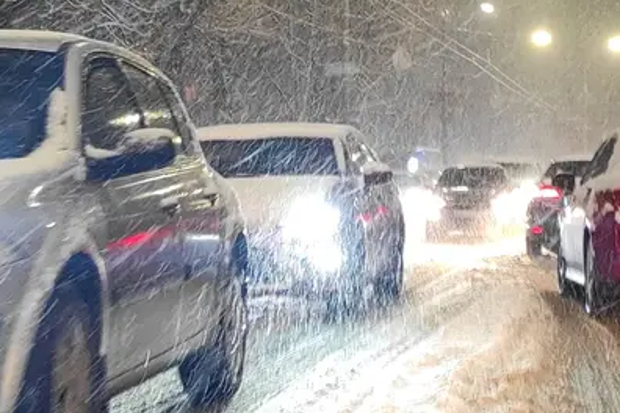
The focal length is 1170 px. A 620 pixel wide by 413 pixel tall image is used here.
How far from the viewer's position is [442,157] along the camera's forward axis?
130ft

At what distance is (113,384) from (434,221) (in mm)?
19565

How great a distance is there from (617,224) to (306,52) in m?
26.1

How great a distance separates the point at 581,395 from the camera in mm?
6472

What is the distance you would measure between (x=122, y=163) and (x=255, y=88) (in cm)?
3254

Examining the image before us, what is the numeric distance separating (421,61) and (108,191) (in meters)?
42.1

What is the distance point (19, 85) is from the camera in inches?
205

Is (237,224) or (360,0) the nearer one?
(237,224)

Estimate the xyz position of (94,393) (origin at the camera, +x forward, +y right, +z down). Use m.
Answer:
(4.74, -0.87, 0.76)

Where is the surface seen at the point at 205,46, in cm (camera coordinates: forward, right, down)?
(3006, -266, -409)

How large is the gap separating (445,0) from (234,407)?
30.5 meters

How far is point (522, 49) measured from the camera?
5837cm

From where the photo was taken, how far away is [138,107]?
604 cm

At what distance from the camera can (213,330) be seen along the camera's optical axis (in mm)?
6253

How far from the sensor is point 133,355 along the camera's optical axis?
507 cm

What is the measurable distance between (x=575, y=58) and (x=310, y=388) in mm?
60041

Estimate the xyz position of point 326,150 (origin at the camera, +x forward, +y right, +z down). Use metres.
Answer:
(10.98, 0.15, -0.52)

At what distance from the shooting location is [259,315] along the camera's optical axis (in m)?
11.0

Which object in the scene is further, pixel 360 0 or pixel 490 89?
pixel 490 89

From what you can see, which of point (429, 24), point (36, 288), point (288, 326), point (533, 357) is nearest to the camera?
point (36, 288)

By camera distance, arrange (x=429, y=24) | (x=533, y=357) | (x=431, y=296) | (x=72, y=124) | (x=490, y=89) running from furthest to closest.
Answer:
(x=490, y=89) > (x=429, y=24) > (x=431, y=296) > (x=533, y=357) > (x=72, y=124)

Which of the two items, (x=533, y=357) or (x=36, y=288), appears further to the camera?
(x=533, y=357)

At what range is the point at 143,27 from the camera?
83.1 ft
